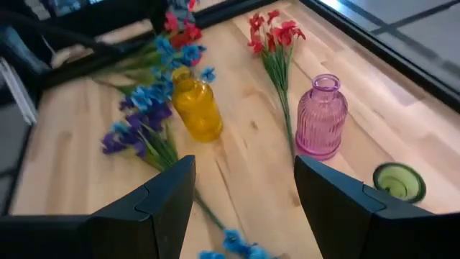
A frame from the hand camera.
In the end effector's own frame, reaching the green vase seen at (399, 182) takes a move of 12.8 cm right, 5.2 cm down and 6.5 cm forward.
The left/right gap between the gripper fingers and the yellow vase seen at (195, 108) measures 5.9 cm left.
For the fingers to line up with the pink vase seen at (321, 118), the hand should shift 10.3 cm right.
Judging by eye, the pink vase seen at (321, 118) is 28.6 cm from the camera.
In the gripper's forward direction, the gap from the tips to the yellow vase seen at (195, 108) measures 23.9 cm.
